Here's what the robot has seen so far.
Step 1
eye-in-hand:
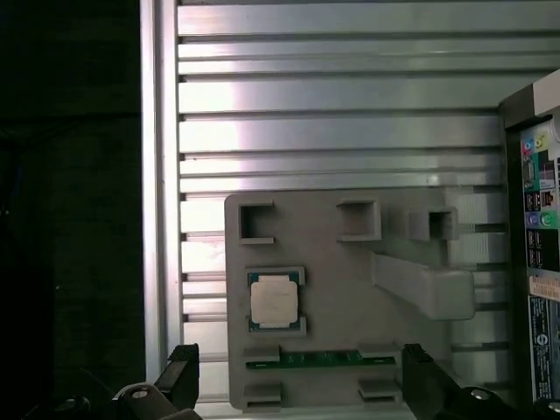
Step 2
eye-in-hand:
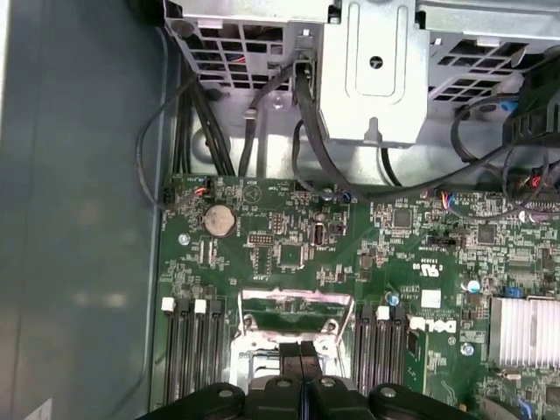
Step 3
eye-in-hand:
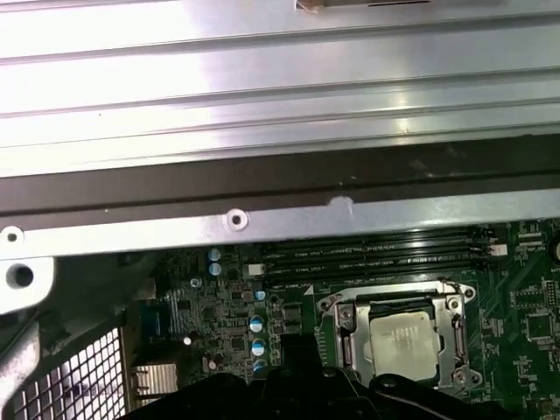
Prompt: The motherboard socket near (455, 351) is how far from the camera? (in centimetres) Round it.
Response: 22 cm.

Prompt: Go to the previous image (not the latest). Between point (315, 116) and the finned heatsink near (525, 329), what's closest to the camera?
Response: Point (315, 116).

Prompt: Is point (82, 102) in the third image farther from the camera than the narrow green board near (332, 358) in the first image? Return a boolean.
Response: False

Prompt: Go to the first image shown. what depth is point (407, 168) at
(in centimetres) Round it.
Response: 35 cm.

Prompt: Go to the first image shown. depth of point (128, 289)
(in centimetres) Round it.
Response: 116 cm.

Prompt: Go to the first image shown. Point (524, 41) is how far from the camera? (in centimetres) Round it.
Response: 35 cm.

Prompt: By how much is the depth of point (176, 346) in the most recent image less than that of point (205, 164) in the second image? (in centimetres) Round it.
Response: 3 cm.

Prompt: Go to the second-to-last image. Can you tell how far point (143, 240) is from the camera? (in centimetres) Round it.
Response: 21 cm.

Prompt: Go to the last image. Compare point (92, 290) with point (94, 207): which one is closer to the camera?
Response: Point (94, 207).

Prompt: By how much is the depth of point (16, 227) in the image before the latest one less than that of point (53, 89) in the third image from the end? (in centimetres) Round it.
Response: 108 cm.

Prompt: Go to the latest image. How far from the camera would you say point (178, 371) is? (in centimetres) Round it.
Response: 20 cm.

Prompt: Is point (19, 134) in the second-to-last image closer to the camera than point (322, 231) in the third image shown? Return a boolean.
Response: False

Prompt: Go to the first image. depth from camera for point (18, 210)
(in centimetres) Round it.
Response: 117 cm.

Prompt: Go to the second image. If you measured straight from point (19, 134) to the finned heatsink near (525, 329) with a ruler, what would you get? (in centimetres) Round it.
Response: 28 cm.

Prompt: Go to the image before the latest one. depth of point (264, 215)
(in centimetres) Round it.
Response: 23 cm.

